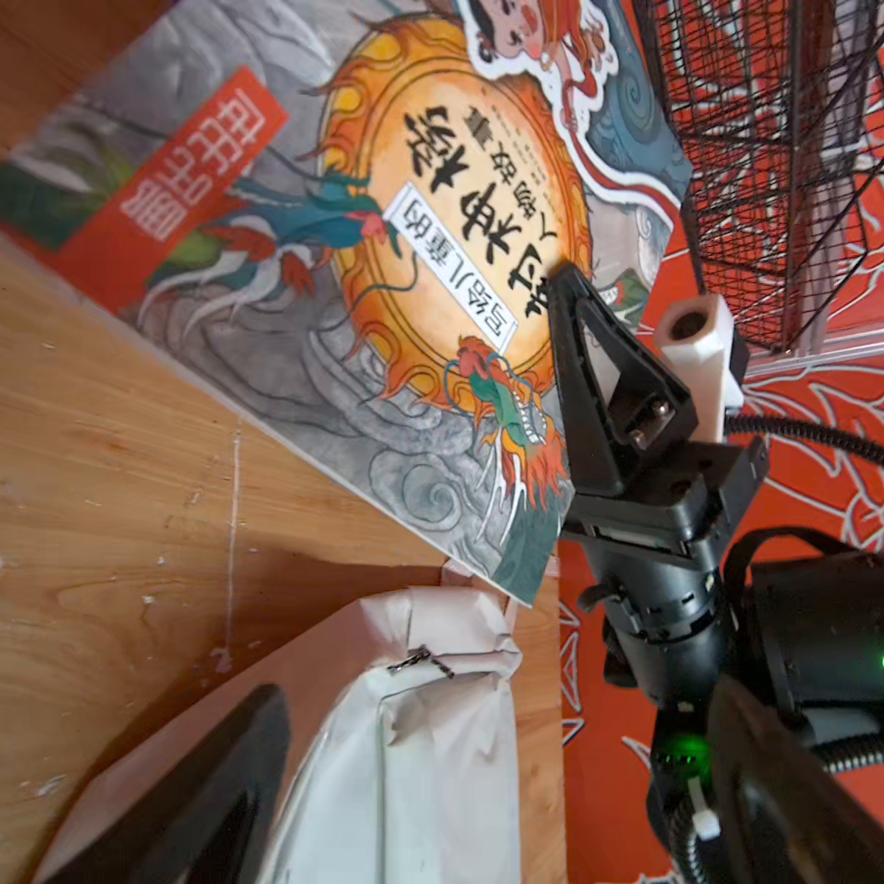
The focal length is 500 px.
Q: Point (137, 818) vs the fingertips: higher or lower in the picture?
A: lower
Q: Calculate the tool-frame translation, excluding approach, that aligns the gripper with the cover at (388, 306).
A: left: 2.8 centimetres, up: 5.3 centimetres
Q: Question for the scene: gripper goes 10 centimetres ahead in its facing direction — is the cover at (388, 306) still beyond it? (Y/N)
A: N
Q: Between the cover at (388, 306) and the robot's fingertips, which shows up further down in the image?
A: the robot's fingertips
